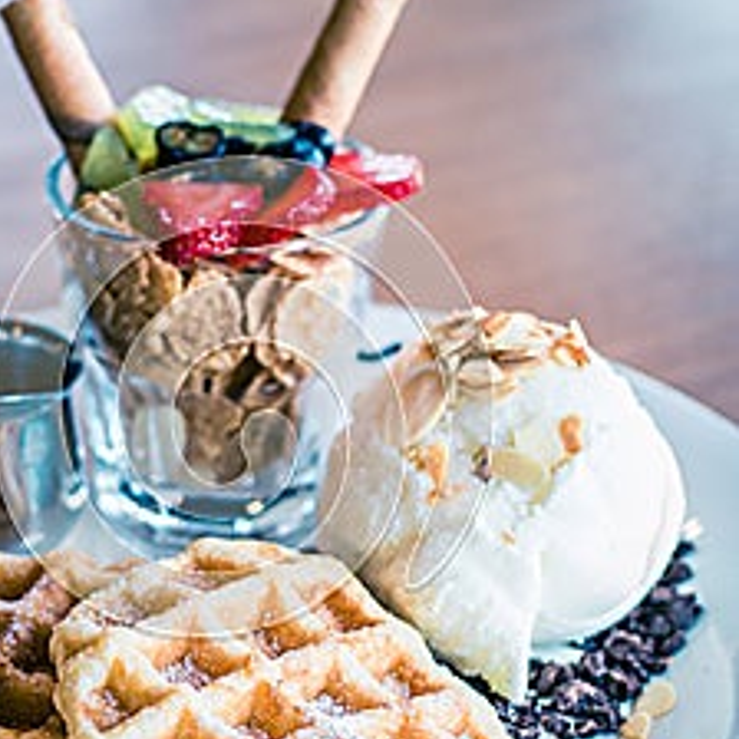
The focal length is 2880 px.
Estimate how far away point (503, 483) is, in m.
0.573
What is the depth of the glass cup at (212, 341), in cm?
61.5
